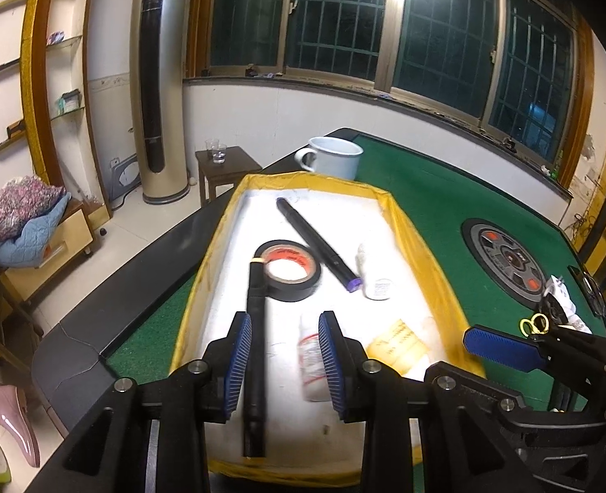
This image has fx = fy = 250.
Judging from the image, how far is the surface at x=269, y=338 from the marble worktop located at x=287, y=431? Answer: Can't see any marble worktop.
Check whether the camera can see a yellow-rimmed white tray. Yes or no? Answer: Yes.
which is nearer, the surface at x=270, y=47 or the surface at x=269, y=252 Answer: The surface at x=269, y=252.
